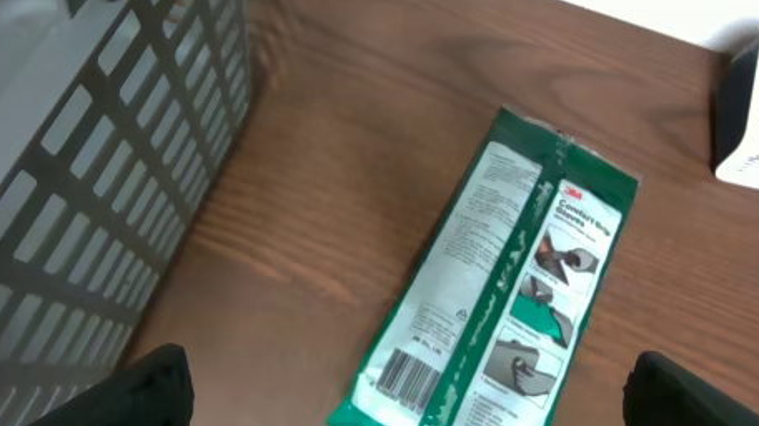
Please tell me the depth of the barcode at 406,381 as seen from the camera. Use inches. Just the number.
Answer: 14.3
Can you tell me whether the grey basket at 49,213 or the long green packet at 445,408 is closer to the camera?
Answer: grey basket
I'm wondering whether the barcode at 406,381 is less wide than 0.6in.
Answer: No
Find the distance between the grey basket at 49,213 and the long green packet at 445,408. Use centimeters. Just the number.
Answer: 26.2
